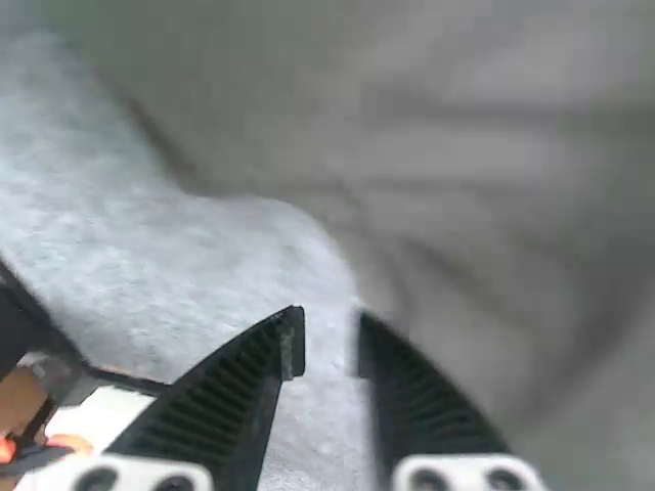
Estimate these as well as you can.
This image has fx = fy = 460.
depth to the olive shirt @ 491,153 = 16.1 centimeters
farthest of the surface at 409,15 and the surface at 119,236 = the surface at 119,236
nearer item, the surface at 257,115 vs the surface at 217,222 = the surface at 257,115
